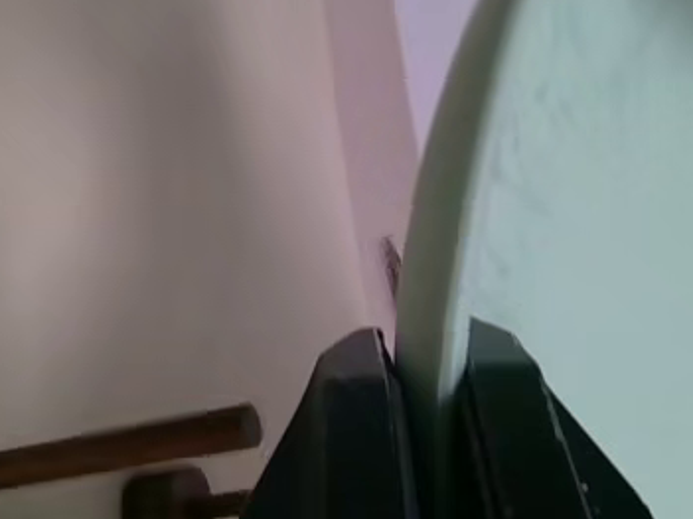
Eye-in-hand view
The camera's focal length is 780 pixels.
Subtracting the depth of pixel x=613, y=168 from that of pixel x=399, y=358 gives -56 mm.
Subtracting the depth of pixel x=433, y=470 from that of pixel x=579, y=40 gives 55 mm.
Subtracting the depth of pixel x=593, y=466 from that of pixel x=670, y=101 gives 77 mm.
